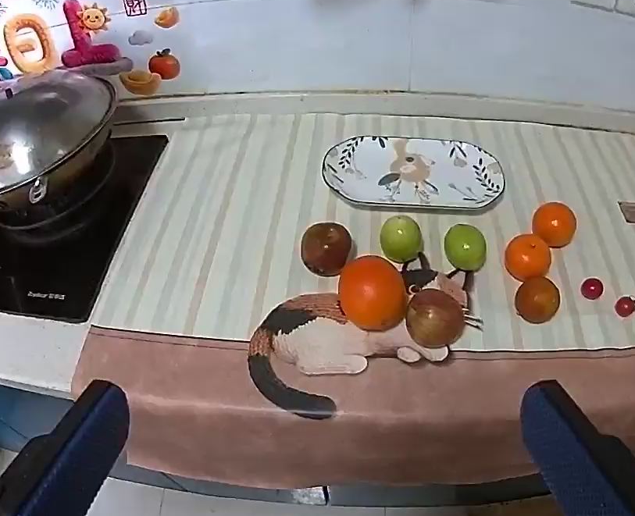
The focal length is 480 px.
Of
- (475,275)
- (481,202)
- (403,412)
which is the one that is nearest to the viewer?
(403,412)

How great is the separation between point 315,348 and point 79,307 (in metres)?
0.329

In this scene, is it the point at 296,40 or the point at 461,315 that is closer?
the point at 461,315

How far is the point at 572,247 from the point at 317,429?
0.433 m

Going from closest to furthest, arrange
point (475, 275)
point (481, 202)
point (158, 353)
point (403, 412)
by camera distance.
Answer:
point (403, 412)
point (158, 353)
point (475, 275)
point (481, 202)

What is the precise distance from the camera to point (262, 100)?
84.0cm

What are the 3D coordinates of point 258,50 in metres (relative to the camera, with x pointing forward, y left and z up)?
(0.771, 0.103, 0.358)

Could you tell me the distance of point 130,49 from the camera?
2.534 ft

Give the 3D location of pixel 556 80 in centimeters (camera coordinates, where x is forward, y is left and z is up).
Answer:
(75.4, -43.6, 32.2)

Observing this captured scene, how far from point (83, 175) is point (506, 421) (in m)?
0.657

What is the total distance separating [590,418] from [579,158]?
480 millimetres

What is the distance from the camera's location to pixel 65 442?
3.41 inches

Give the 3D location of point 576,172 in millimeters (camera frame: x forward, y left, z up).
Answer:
(724, -442, 142)

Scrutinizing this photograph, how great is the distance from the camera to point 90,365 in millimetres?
542

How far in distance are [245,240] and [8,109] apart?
1.333ft

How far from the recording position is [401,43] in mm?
740

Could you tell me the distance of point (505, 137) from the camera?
0.789 meters

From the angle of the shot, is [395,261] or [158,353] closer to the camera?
[158,353]

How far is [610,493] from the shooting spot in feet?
0.231

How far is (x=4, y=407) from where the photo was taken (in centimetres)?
64.7

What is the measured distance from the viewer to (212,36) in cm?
75.1

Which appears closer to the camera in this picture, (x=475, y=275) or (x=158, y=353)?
(x=158, y=353)

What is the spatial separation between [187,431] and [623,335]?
56.3 cm
